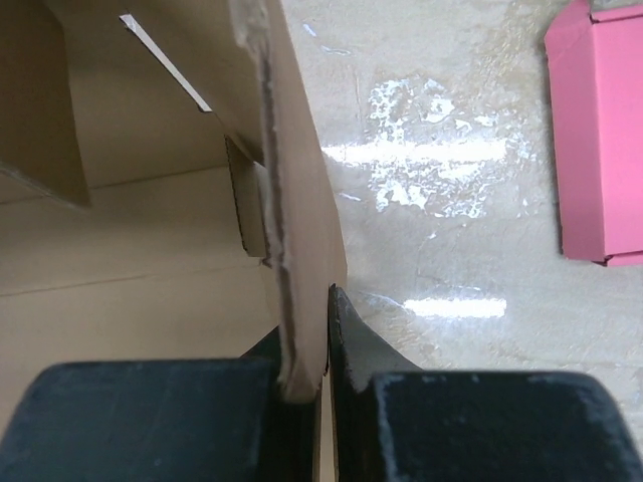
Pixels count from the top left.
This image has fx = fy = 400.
The photo places the surface at (540, 336) at a depth of 24 cm.
The photo places the surface at (532, 179) at a depth of 23 cm.
The photo places the surface at (510, 153) at a depth of 23 cm.
The photo places the surface at (266, 342) at a depth of 9 cm.
